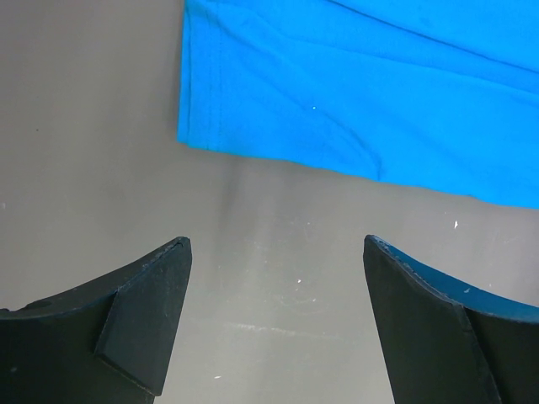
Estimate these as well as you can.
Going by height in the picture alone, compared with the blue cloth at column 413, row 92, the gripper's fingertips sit lower.
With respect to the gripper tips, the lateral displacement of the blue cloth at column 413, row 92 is 11 cm to the right.
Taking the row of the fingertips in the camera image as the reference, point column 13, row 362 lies below it.
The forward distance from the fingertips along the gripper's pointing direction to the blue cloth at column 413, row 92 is 15 cm.
